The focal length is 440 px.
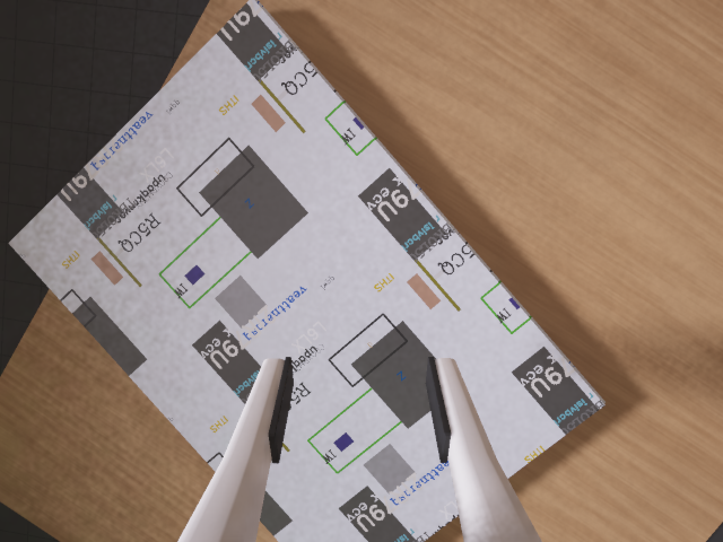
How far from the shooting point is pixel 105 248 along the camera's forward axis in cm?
17.3

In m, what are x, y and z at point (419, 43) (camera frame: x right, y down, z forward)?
(0.022, -0.086, 0.168)

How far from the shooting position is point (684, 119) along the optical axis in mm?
164

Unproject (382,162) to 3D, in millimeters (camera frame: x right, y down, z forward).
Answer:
(8, -40, 162)

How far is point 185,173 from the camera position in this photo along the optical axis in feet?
0.549

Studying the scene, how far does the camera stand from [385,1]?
167 mm

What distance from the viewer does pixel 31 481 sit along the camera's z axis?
199mm

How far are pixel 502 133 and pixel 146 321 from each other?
0.511 ft

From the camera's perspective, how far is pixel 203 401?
176mm

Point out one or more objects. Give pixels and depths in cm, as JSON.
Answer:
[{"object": "book", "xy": [305, 271], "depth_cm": 16.8}]

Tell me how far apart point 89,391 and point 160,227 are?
83mm

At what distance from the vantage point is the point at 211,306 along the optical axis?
0.564 ft

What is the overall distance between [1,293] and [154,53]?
121mm

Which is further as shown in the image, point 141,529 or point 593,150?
point 141,529

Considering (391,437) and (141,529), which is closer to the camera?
(391,437)

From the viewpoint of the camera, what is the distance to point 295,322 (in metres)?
0.170

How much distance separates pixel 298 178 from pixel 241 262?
0.126ft
